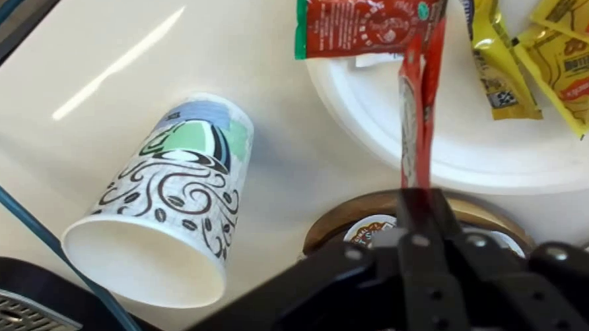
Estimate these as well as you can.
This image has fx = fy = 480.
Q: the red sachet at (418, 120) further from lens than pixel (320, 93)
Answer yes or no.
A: No
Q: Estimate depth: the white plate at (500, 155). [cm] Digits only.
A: 30
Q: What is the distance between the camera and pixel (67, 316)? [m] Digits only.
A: 0.56
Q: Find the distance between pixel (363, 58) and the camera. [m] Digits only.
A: 0.26
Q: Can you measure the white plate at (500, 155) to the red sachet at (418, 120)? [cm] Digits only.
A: 16
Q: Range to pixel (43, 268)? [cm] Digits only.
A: 56
